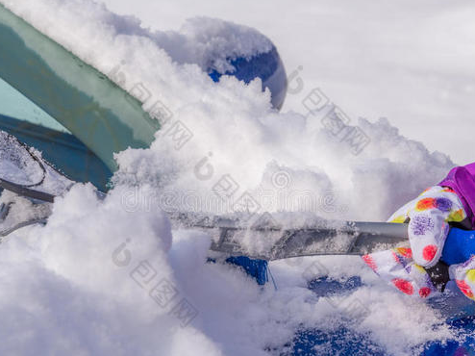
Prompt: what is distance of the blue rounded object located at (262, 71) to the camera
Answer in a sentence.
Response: Its depth is about 159.9 cm.

